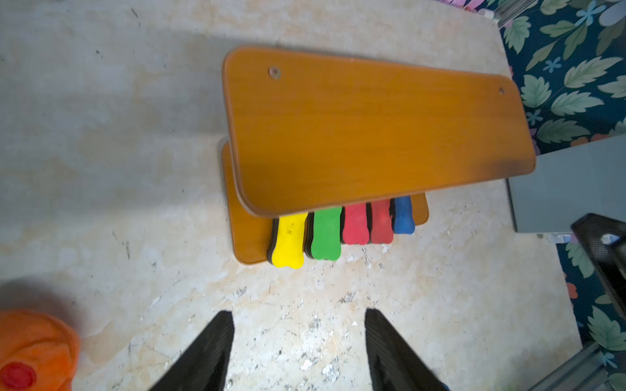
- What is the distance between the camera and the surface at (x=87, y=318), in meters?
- approx. 0.198 m
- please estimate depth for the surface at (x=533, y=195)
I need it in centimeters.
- approx. 40.8 cm
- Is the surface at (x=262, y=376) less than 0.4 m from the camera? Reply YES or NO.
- YES
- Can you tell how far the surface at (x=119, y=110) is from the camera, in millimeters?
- approx. 231 mm
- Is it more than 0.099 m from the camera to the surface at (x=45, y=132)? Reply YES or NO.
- YES
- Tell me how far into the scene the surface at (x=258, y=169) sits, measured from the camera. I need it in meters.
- approx. 0.123 m
